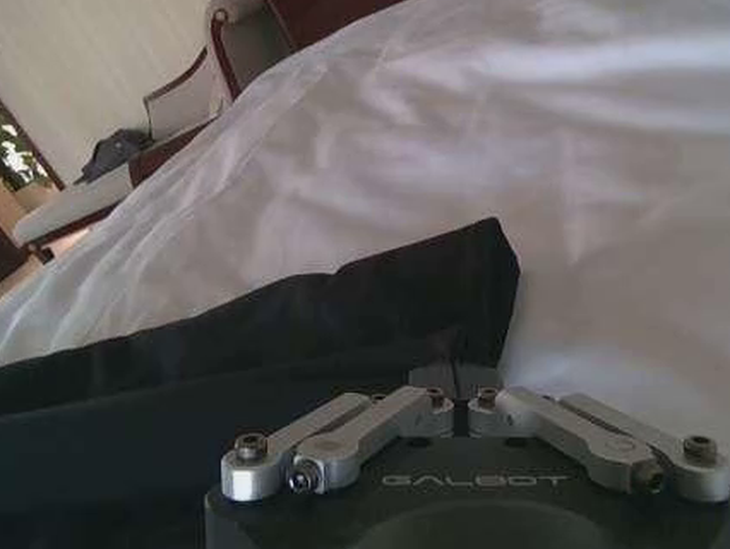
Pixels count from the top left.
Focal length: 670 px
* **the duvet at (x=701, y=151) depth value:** 32.9 cm
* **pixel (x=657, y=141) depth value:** 36.4 cm
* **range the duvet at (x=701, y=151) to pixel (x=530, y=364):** 16.1 cm
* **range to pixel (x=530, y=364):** 26.2 cm
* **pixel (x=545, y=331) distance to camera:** 27.4 cm
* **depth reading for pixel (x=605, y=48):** 48.5 cm
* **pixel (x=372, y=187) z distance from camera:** 52.5 cm
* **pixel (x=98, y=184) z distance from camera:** 370.4 cm
